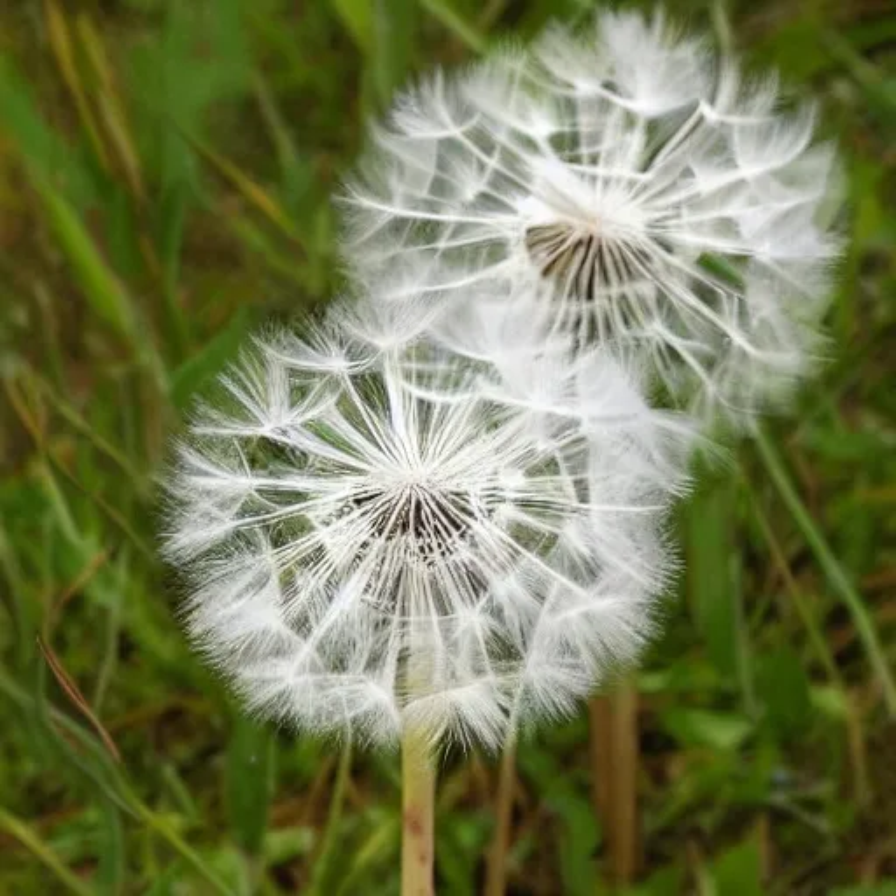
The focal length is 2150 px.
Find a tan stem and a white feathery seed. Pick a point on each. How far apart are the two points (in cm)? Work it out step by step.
Tan stem: pixel (616, 777), depth ≈ 25.7 cm
White feathery seed: pixel (417, 531), depth ≈ 20.5 cm
Offset across the image ≈ 3.9 cm
Depth offset = 25.7 − 20.5 = 5.2 cm
Straight-line distance = √(offset across the image² + depth offset²) = √(3.9² + 5.2²) = 6.5 cm
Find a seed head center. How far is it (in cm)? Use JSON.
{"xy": [585, 258], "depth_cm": 22.3}
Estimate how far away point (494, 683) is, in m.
0.200
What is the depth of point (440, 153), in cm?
24.1
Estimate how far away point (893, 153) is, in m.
0.312
